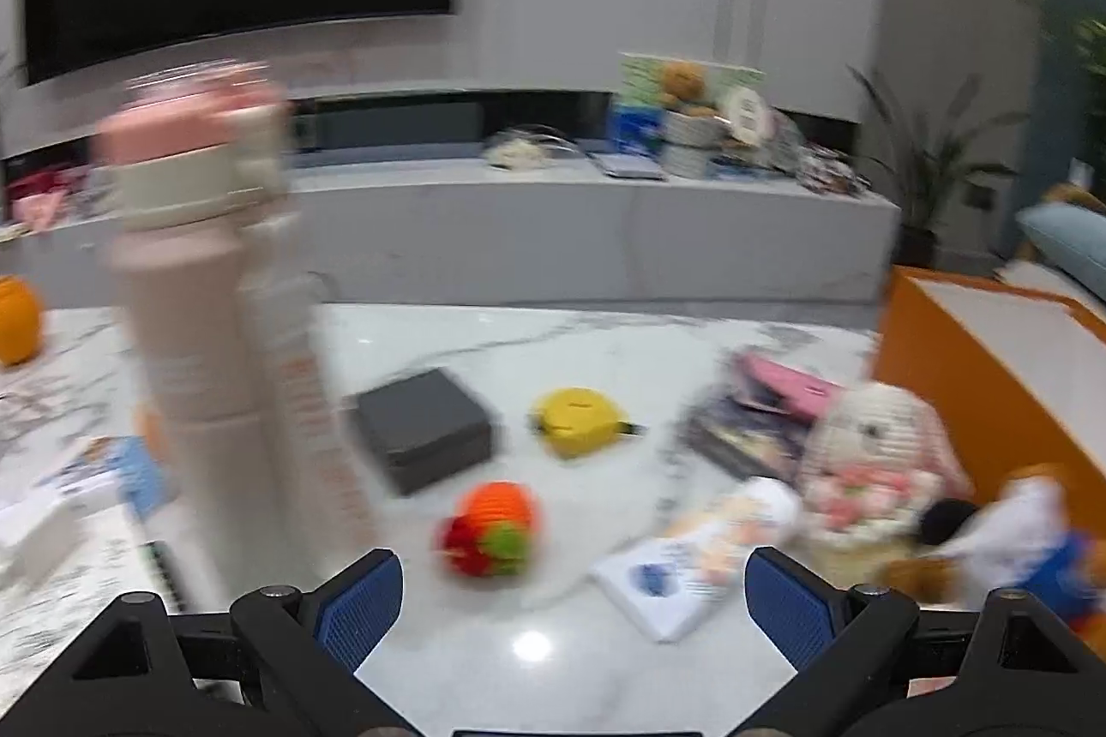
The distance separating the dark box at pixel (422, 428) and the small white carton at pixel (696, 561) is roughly 17 cm.
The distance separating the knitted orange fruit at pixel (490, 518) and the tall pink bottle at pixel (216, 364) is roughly 15 cm.
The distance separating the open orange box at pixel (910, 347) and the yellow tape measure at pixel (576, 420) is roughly 25 cm.
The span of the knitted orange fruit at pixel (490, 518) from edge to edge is 5 cm.
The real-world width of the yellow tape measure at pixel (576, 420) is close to 5 cm.
